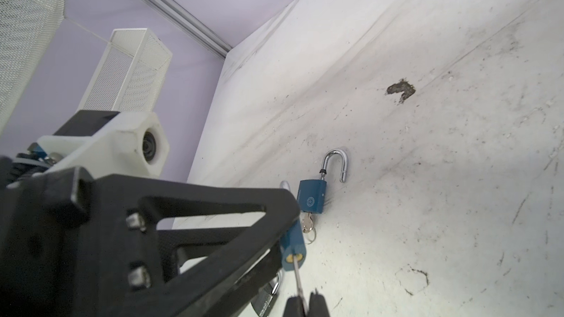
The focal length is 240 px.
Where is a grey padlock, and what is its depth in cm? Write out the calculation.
Pixel: (263, 310)
Edge pixels: (256, 312), (280, 280)
Span in pixels = √((280 - 256)² + (312 - 280)²) = 40 px
Physical span ≈ 4.3 cm
Distance from the camera = focal length · physical span / span in pixels = 240 · 4.3 / 40 = 25.8 cm
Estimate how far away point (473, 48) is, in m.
0.211
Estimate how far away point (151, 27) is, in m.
0.595
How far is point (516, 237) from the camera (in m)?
0.154
